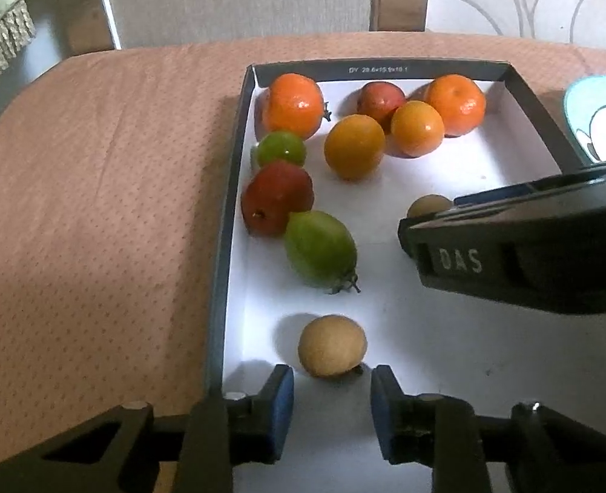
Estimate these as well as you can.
Operator: distance camera pixel (543,284)
I need it in centimetres. Format: JSON
Robot: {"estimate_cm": 7.8}
Operator: From pixel (405,212), how far is pixel (543,284), in centimetres? Format: JSON
Robot: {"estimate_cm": 15.6}
Operator: Estimate how far from the lens pixel (543,160) is. I need it in centimetres. Format: JSON
Robot: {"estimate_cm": 23.1}
Operator: Which is the far one, pixel (341,378) or pixel (194,241)? Format: JSON
Robot: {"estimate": "pixel (194,241)"}
Operator: What is the distance between the camera and pixel (221,62), in centimetres? Format: JSON
Robot: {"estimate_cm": 36.5}
Operator: Please estimate how far pixel (256,285) lies from pixel (221,62). I need it in centimetres. Format: JSON
Robot: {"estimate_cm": 24.2}
Operator: How far is pixel (405,212) from me, looking through this camera, in centimetres? Format: JSON
Robot: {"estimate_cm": 23.2}
